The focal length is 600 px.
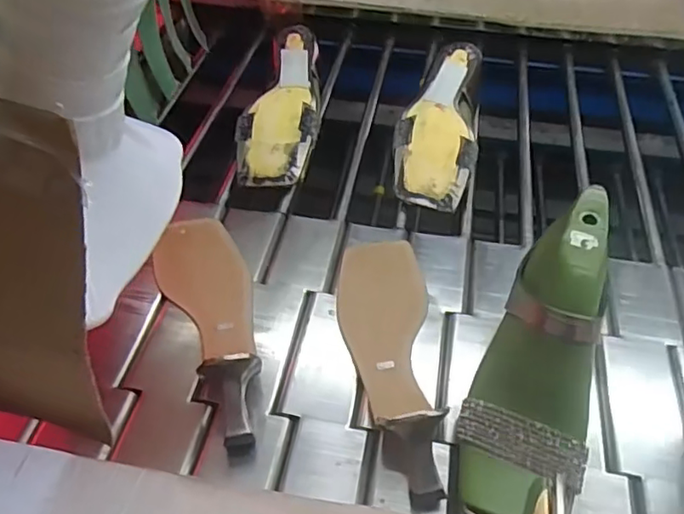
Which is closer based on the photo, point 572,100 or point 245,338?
point 245,338

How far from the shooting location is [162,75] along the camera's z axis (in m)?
0.646

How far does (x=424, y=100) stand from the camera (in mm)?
653

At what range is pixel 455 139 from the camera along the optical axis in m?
0.625

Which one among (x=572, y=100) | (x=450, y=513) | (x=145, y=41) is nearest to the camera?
(x=450, y=513)

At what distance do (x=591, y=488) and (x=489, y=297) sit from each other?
0.181 m

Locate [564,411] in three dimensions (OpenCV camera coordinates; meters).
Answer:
(0.157, 0.109, 0.422)

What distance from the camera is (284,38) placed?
74.8 centimetres

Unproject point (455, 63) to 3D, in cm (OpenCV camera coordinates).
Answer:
(13.3, -22.7, 69.9)

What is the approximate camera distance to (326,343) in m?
0.511

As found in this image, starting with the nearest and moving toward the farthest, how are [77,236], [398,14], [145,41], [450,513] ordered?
[77,236], [450,513], [145,41], [398,14]

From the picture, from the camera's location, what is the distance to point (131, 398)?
1.547 ft

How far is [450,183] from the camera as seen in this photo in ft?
2.011

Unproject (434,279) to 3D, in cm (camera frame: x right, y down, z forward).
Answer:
(8.6, 2.1, 55.8)

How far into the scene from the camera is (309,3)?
86.6cm

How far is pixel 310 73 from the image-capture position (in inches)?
27.60

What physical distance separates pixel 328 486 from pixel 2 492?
209 millimetres

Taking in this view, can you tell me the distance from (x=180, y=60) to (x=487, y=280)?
41.7 centimetres

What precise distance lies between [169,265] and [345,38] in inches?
19.52

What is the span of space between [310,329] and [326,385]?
0.188ft

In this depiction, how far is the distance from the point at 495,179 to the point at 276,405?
62.8 centimetres

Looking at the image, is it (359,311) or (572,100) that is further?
(572,100)

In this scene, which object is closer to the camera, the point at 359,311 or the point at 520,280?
the point at 520,280
